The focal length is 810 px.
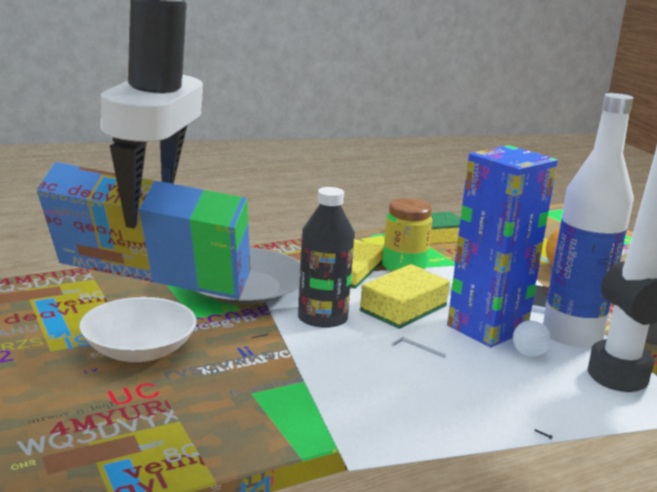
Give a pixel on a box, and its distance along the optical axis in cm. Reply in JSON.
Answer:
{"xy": [161, 237], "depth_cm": 67.6}

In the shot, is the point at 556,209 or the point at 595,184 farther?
the point at 556,209

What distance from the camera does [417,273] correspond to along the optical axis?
106.6cm

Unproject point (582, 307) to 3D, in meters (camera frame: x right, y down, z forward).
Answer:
(0.303, 0.073, 0.964)

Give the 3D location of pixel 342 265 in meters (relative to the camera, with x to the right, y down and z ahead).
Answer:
(0.017, 0.023, 0.965)

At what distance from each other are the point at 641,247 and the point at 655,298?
57mm

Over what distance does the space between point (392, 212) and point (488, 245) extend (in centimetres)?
22.3

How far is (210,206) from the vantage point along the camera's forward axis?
66.2 cm

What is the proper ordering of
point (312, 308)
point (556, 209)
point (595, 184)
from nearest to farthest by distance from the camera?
point (595, 184) → point (312, 308) → point (556, 209)

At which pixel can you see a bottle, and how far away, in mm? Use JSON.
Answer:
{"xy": [591, 233], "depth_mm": 931}

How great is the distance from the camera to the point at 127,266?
717 mm

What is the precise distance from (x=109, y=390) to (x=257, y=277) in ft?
1.053

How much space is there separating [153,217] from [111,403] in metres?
0.249

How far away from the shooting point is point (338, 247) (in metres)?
0.952

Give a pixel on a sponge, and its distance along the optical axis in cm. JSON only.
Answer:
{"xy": [404, 296], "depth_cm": 99.8}

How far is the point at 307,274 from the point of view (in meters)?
0.972

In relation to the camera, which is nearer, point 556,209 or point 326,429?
point 326,429

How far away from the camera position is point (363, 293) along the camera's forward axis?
1025 mm

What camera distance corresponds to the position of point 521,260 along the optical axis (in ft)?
3.112

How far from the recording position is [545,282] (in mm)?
1165
